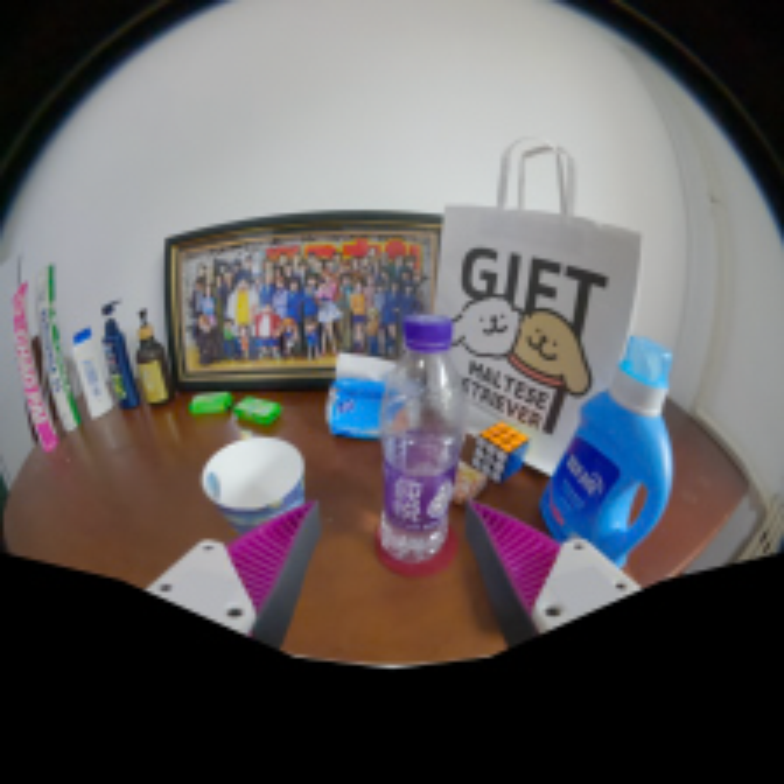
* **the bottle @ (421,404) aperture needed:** 5.7 cm.
